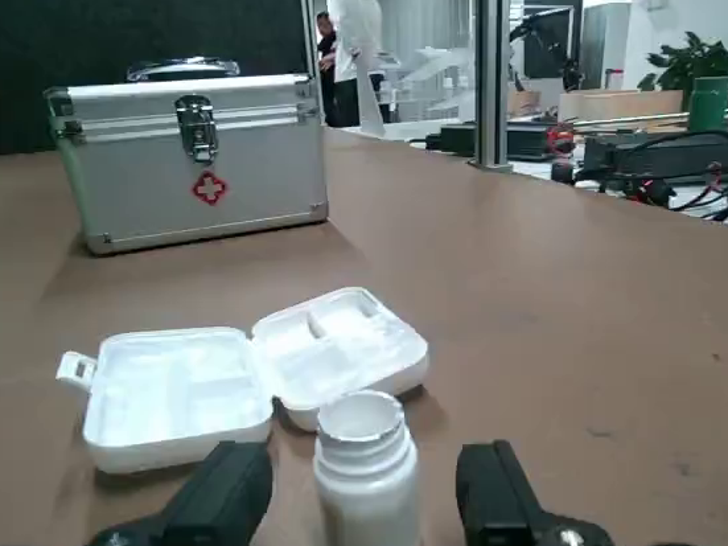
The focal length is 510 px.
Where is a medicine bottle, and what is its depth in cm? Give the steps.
Pixel: (362, 483)
Opposite edges: (318, 488), (417, 484)
Apparent size = √((417 − 318)² + (488 − 484)²) = 99 px
Physical size ≈ 3.0 cm
Distance = focal length × physical size ÷ apparent size = 510 × 3.0 ÷ 99 = 15.5 cm
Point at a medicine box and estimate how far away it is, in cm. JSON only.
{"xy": [242, 376], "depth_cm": 25.9}
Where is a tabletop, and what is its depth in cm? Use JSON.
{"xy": [607, 344], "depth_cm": 29.7}
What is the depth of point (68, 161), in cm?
46.8
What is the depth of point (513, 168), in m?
0.90
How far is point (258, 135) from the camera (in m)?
0.52
